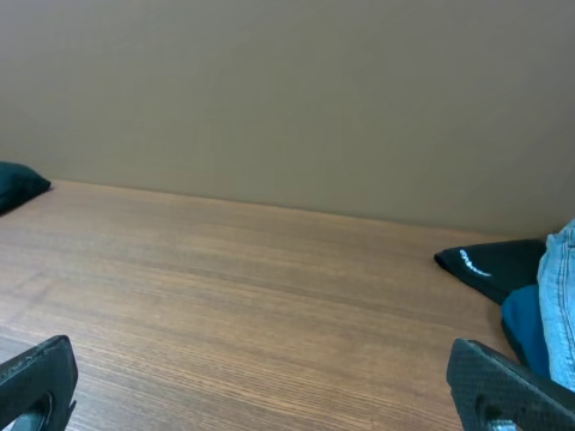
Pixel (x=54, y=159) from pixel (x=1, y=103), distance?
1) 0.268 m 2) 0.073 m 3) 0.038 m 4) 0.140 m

4

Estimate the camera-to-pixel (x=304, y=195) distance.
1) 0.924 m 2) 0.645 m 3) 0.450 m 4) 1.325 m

2

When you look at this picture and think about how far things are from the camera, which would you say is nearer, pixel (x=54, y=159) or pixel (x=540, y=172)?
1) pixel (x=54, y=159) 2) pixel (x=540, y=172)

2

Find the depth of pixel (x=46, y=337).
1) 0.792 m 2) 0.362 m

2

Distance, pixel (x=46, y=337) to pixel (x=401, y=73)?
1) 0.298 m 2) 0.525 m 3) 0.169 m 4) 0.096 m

2

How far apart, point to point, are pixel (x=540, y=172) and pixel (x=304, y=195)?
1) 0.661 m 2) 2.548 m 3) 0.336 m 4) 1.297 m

3

